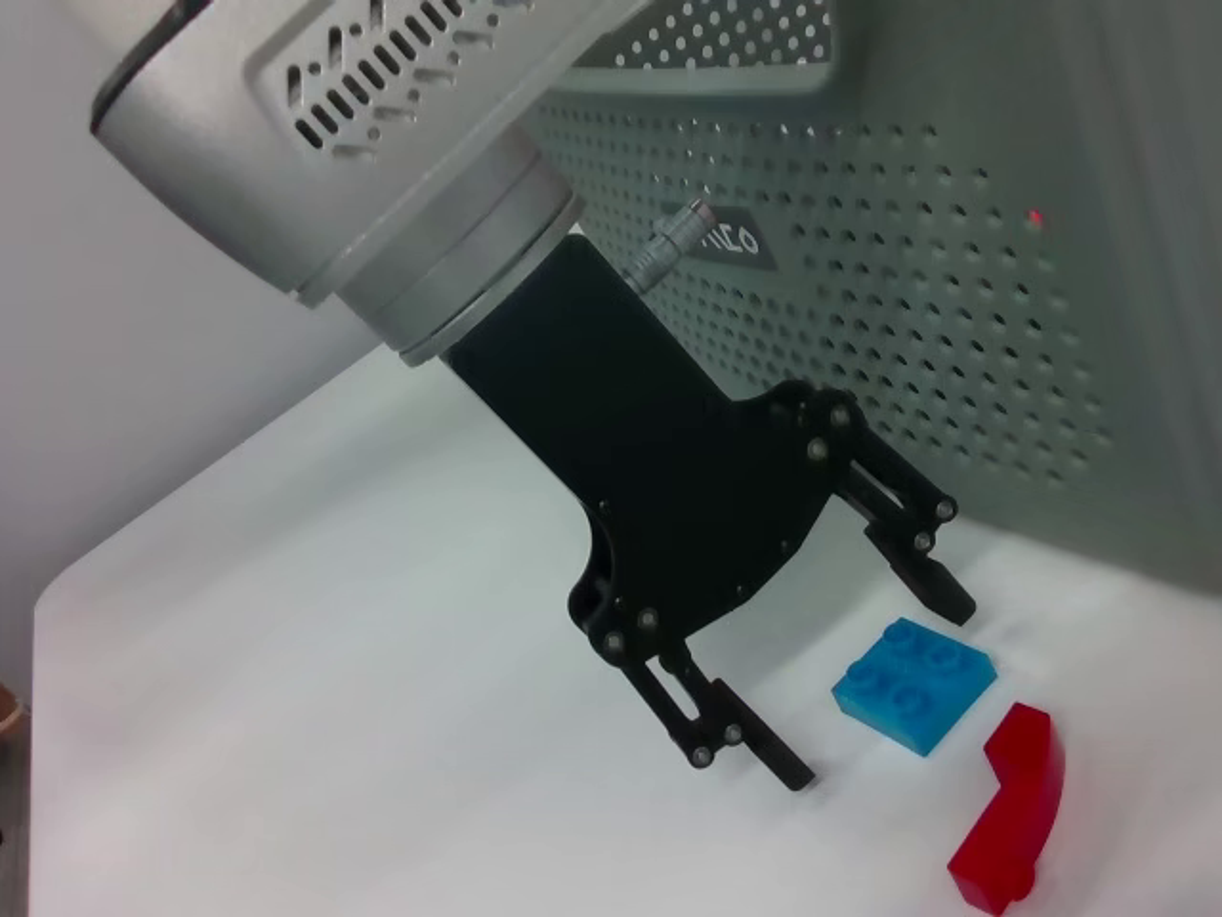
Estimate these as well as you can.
**Question:** From the camera, which is not to the right of the other, the small dark label at x=730, y=237 or the block at x=915, y=681? Format: JSON
**Answer:** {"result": "the small dark label"}

**Question:** The arm sets a ruler down so it separates the small dark label at x=730, y=237 from the block at x=915, y=681. Which side of the ruler is the block at x=915, y=681 on in the image, left or right? Format: JSON
**Answer:** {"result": "right"}

**Question:** If this image were a map with north pointing down, which of the block at x=915, y=681 or the small dark label at x=730, y=237 would lie further north? Format: JSON
**Answer:** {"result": "the block"}

